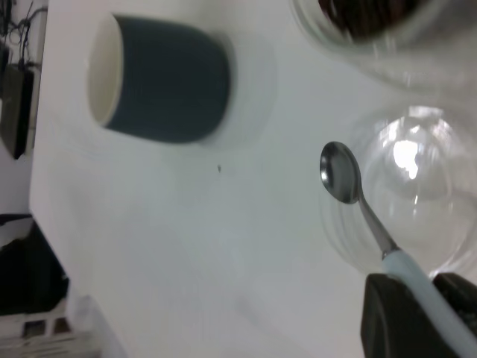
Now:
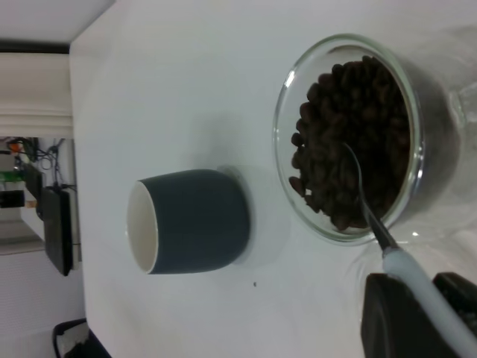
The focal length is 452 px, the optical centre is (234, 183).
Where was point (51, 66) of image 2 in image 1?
out of view
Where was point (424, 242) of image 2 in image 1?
[433, 121]
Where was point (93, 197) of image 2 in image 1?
[58, 68]
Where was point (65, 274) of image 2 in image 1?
[16, 157]
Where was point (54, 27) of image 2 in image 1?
out of view
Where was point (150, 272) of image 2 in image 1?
[105, 125]
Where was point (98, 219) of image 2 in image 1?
[58, 94]
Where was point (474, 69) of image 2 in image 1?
out of view
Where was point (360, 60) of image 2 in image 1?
out of view
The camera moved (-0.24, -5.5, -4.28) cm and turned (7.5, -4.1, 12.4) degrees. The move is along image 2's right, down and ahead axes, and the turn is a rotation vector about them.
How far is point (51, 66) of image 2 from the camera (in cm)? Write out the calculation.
In image 1: out of view, so can't triangulate
Depth ≈ 93.7 cm
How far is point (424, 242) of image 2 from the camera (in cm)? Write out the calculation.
In image 1: (433, 121)
Lens distortion: small
Corrected for the turn = (433, 121) rotated by (-7.5, 4.1, -12.4) degrees = (457, 134)
Parallax in y = 134 - 242 = -108 px
Pixels from centre = 134 - 183 = -49 px
Depth = (focal length · move down - pixels from centre · move ahead) / parallax = (452 · (-5.5) - (-49) · (-4.28)) / (-108) = (-2486 - 209.72) / (-108) = -2695.72 / (-108) = 25.0 cm
